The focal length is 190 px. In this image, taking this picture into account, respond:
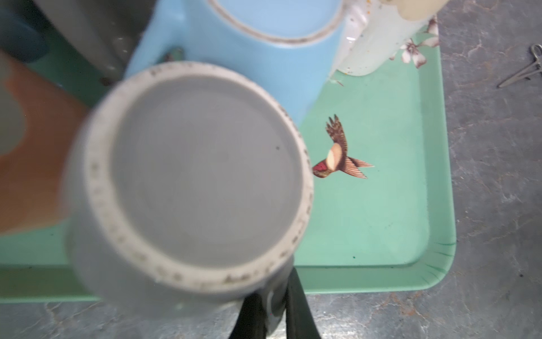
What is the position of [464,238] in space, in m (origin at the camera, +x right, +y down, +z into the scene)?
(0.199, 0.070, 0.201)

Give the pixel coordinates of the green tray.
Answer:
(381, 219)

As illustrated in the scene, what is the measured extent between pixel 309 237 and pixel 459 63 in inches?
11.15

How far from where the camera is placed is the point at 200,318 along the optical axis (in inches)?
5.39

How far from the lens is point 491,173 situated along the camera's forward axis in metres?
0.224

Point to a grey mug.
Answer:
(191, 175)

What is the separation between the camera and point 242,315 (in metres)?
0.064

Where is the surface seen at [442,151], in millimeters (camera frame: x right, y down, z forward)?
(165, -15, 189)

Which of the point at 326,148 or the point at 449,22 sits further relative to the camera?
the point at 449,22

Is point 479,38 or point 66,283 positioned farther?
point 479,38

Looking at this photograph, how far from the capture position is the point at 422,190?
0.192 metres

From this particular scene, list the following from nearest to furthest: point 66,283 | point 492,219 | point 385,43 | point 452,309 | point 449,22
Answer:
point 66,283, point 385,43, point 452,309, point 492,219, point 449,22

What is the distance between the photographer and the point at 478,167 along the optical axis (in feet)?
0.723

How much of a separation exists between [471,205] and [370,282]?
15.7cm

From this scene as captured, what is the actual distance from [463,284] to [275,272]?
242mm

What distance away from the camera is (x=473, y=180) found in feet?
0.708

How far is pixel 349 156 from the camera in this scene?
17.9cm

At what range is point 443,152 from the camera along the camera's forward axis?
188 millimetres

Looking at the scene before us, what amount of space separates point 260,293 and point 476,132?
304 mm
